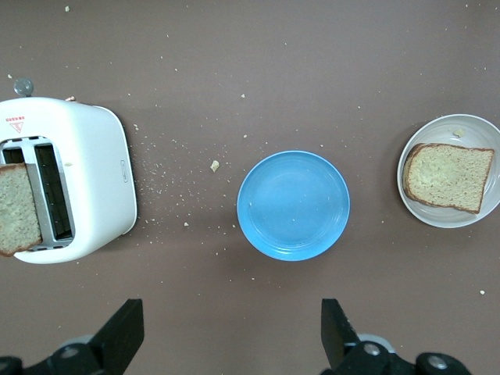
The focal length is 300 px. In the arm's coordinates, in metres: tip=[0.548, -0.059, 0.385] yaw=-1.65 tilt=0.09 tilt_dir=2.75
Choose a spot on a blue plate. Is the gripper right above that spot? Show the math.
Blue plate: pixel (294, 203)
Where the gripper would land: (252, 188)
Offset right in the image ≈ 0.074 m
Offset up in the image ≈ -0.030 m
Image right, in the arm's axes = (cos(yaw), sin(yaw)) = (cos(-1.65), sin(-1.65)) = (-0.079, -0.997)
Image up, in the arm's axes = (-sin(yaw), cos(yaw)) = (0.997, -0.079)
Move = offset right * image right + offset up * image up = 0.074 * (-0.079, -0.997) + (-0.030) * (0.997, -0.079) = (-0.036, -0.071) m
Target = tip + move = (0.548, -0.059) + (-0.036, -0.071) = (0.512, -0.130) m
Distance to move = sqrt((-0.036)^2 + (-0.071)^2) = 0.080 m
Lined up (within 0.02 m)? 0.080 >= 0.02, so no
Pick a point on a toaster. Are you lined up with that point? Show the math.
Toaster: pixel (70, 144)
Where the gripper would land: (252, 188)
Offset right in the image ≈ -0.227 m
Offset up in the image ≈ 0.086 m
Image right, in the arm's axes = (cos(yaw), sin(yaw)) = (cos(-1.65), sin(-1.65)) = (-0.079, -0.997)
Image up, in the arm's axes = (-sin(yaw), cos(yaw)) = (0.997, -0.079)
Move = offset right * image right + offset up * image up = -0.227 * (-0.079, -0.997) + 0.086 * (0.997, -0.079) = (0.104, 0.220) m
Target = tip + move = (0.548, -0.059) + (0.104, 0.220) = (0.652, 0.161) m
Distance to move = sqrt(0.104^2 + 0.220^2) = 0.243 m
Lined up (within 0.02 m)? 0.243 >= 0.02, so no
